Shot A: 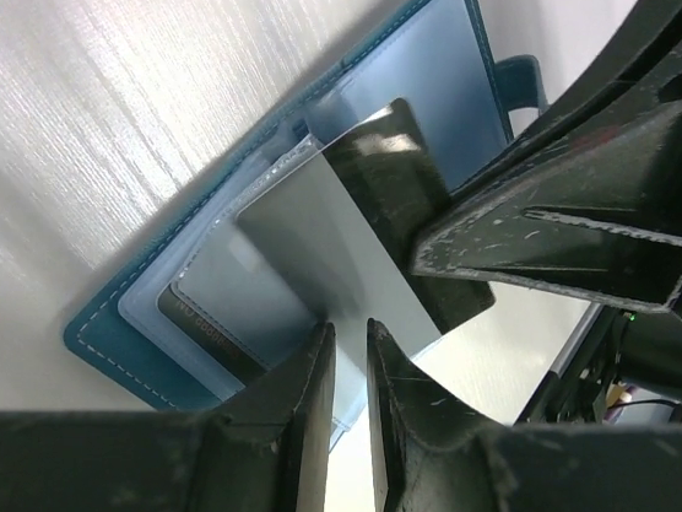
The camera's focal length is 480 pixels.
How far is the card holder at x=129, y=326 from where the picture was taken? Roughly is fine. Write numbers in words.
Eleven centimetres.

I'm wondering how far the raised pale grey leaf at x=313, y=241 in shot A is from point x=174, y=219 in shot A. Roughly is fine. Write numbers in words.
Four centimetres.

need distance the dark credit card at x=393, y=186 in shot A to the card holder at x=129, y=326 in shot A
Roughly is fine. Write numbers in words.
Eight centimetres.

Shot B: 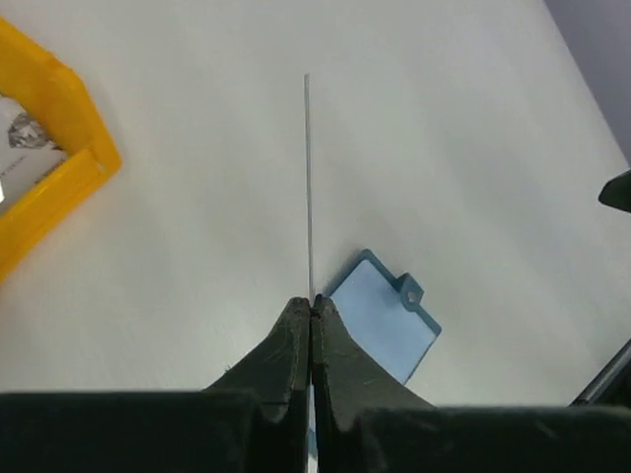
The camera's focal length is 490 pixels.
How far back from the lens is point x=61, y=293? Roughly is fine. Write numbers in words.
Thirty-one centimetres.

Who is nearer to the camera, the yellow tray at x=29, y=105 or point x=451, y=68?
The yellow tray at x=29, y=105.

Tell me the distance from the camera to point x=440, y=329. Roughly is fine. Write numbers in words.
Forty-four centimetres.

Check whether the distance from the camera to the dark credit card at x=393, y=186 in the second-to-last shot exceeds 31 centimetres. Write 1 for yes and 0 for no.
0

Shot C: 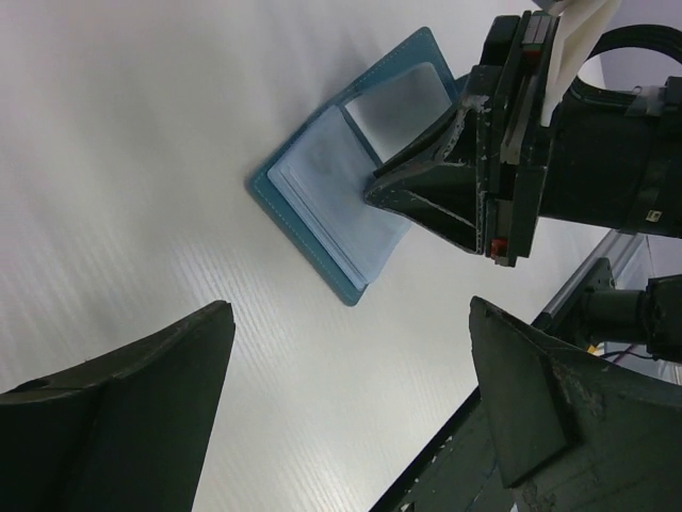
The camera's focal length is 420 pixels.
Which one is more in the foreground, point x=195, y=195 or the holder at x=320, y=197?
Point x=195, y=195.

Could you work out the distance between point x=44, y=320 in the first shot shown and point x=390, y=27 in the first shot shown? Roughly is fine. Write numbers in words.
Twelve centimetres.

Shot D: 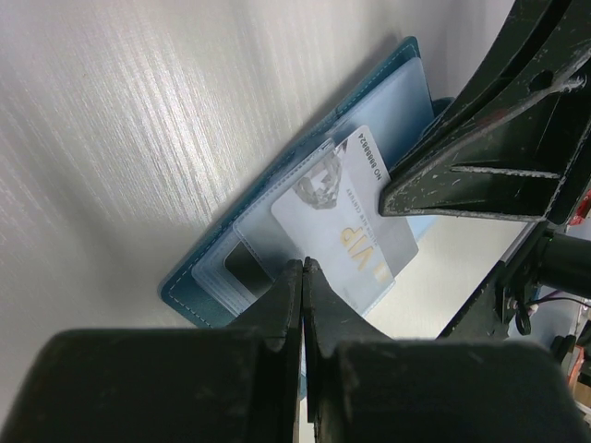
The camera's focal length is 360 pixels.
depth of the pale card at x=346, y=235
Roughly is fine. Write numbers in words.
Sixteen centimetres.

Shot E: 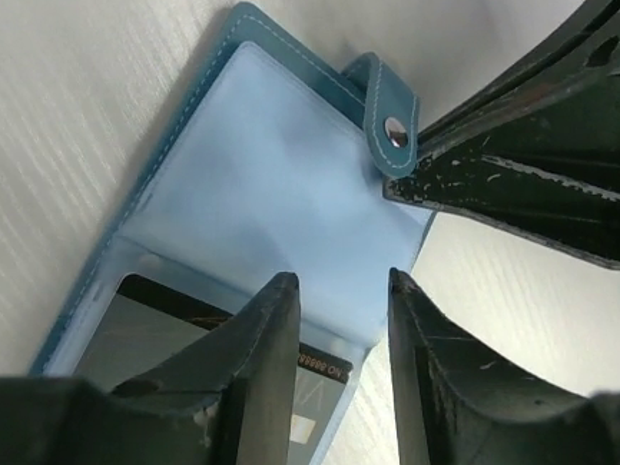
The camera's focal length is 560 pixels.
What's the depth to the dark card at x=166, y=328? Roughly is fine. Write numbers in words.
Sixteen centimetres.

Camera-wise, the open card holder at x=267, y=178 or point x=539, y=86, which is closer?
Point x=539, y=86.

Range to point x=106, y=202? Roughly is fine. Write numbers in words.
Sixteen centimetres.

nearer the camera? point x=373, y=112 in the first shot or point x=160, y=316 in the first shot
Point x=160, y=316 in the first shot.

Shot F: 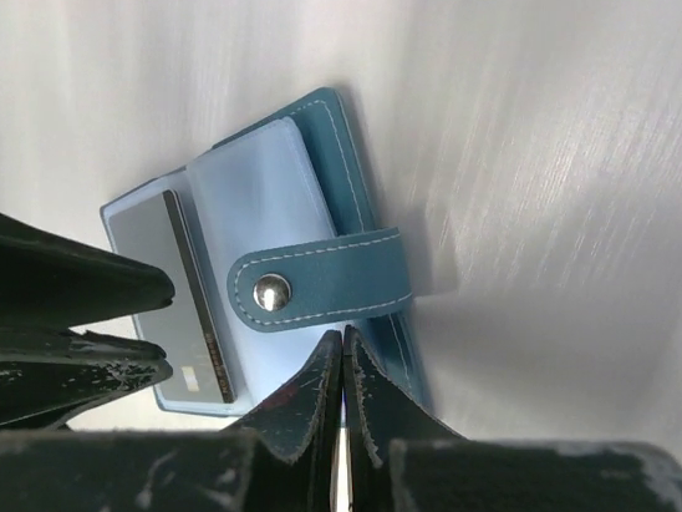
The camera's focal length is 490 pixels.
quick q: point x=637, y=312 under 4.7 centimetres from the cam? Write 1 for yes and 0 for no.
0

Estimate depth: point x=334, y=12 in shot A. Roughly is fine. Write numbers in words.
Thirteen centimetres.

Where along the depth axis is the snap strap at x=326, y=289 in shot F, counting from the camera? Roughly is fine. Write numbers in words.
Twelve centimetres.

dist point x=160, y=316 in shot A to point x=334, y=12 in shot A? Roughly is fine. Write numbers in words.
Nine centimetres.

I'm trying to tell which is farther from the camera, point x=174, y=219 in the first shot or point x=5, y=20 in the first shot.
Point x=174, y=219 in the first shot.

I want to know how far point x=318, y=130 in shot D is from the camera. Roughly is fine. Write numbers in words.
Fifteen centimetres.

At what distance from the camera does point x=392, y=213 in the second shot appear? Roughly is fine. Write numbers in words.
Forty-six centimetres.

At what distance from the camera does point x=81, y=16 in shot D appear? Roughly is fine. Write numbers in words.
Nine centimetres.

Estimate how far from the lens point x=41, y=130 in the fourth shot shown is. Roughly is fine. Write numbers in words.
Nine centimetres.

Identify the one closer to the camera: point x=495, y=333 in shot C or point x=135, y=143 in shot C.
Point x=495, y=333 in shot C.

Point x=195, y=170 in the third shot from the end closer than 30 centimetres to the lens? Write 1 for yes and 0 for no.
1

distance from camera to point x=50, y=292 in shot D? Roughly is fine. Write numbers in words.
Ten centimetres.

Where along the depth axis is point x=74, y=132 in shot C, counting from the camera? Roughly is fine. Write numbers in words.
Seventeen centimetres.

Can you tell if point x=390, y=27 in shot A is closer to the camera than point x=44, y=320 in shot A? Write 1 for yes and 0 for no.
0

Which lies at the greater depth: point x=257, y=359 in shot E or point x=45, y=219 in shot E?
Point x=45, y=219 in shot E.

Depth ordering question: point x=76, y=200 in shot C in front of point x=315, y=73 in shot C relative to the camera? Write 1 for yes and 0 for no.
1

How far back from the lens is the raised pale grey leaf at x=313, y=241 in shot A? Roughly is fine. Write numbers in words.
Thirteen centimetres.

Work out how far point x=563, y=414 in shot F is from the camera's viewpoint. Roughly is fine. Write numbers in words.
Twelve centimetres.

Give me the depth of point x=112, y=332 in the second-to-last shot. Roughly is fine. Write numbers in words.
Sixteen centimetres.

